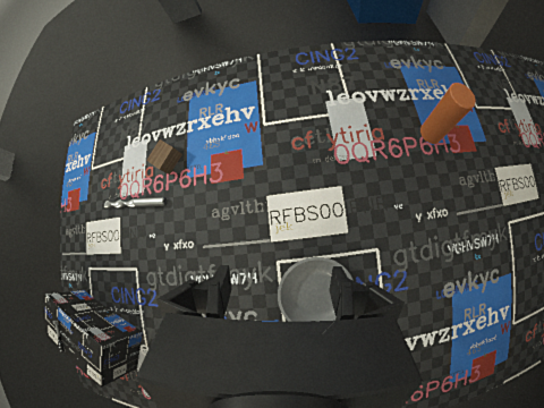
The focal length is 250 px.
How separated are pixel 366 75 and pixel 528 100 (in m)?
0.304

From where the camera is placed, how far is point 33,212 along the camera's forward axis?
1.460 metres

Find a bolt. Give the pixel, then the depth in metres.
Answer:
(59, 334), 0.214 metres

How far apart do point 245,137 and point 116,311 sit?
30.6cm

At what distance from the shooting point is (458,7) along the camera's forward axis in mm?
805

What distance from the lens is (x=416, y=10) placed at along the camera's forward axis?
40.02 inches

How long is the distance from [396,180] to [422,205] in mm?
42

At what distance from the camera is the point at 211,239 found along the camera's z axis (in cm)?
28.5

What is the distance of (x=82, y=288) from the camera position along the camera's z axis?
1.026 feet

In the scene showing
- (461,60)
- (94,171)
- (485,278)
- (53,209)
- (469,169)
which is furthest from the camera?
(53,209)

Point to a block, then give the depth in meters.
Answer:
(164,156), 0.289 meters

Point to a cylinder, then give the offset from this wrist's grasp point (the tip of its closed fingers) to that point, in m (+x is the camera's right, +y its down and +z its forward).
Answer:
(448, 112), offset (0.166, -0.144, 0.016)

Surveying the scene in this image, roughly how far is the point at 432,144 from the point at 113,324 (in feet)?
1.538

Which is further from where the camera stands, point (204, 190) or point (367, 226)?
point (204, 190)

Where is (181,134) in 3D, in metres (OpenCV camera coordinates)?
(-0.124, -0.095, 0.320)

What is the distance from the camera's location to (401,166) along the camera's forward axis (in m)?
0.259

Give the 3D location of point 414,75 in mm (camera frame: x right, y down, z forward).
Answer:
(195, -178, 275)

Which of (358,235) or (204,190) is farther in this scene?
(204,190)

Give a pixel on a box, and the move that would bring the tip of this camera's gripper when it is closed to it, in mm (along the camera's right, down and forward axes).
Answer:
(92, 336), offset (-218, 100, 37)

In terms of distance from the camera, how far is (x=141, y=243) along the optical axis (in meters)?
0.303

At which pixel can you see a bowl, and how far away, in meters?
(307, 290), 0.251 meters

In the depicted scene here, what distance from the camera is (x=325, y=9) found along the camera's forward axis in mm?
1255
